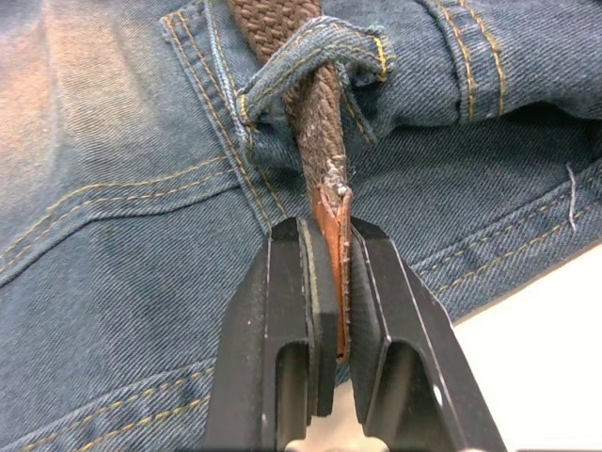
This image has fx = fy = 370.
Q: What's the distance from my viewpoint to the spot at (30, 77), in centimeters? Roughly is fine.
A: 17 centimeters.
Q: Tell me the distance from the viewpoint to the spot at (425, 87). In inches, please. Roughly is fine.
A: 4 inches.
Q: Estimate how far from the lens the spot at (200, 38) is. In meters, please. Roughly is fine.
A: 0.14 meters.
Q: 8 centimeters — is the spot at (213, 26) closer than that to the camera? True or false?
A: False.
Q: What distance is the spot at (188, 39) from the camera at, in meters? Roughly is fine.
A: 0.15 meters.
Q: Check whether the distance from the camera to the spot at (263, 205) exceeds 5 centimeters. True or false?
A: True.
